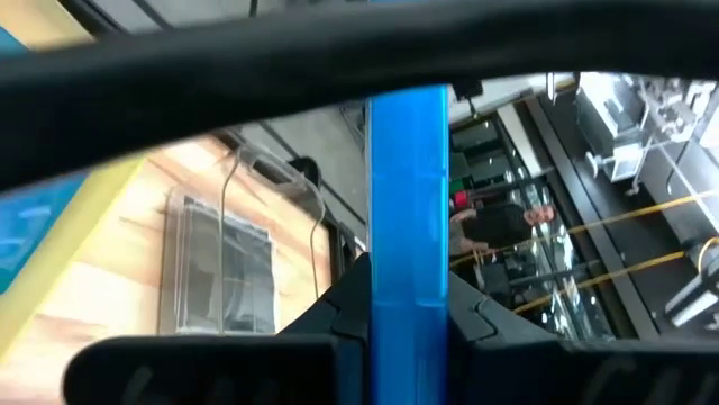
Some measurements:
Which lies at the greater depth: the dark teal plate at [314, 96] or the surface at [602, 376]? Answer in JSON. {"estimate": null}
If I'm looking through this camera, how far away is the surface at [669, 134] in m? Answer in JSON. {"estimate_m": 3.33}
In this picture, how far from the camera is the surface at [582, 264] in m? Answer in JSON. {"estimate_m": 3.56}
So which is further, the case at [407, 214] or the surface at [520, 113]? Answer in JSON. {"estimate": "surface at [520, 113]"}
